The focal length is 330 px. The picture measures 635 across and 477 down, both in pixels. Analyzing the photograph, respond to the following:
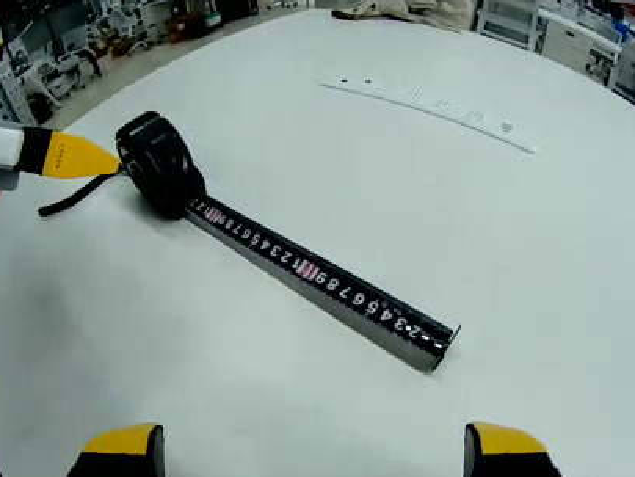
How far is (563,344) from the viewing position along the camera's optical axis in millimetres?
178

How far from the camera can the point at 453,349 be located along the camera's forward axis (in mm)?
187

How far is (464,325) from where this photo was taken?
0.645 ft

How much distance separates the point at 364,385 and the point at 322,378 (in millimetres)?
25

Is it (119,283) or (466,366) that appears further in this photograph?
(119,283)

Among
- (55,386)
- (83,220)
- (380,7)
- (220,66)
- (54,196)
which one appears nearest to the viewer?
(55,386)

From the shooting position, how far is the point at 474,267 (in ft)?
0.74

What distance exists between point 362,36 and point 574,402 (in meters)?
0.74

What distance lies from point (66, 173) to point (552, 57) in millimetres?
3305

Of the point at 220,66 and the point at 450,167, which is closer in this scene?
the point at 450,167

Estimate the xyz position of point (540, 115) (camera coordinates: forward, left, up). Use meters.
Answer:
(0.392, -0.331, 0.194)

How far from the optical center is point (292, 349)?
0.20m

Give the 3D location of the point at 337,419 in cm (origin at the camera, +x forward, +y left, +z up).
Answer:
(16.5, -1.2, -10.0)

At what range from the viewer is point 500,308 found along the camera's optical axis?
0.20 metres

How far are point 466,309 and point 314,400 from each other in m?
0.12

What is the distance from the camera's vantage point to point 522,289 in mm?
210

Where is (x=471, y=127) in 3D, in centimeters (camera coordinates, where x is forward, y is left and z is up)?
(35.6, -18.4, 13.7)

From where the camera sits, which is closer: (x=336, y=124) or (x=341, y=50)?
(x=336, y=124)

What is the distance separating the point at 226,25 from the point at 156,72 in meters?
4.52

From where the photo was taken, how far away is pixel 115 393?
17.7cm

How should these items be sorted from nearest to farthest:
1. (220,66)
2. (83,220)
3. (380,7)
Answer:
(83,220) → (220,66) → (380,7)

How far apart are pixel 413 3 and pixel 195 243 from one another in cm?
93.5

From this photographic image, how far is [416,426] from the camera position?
15.8 cm
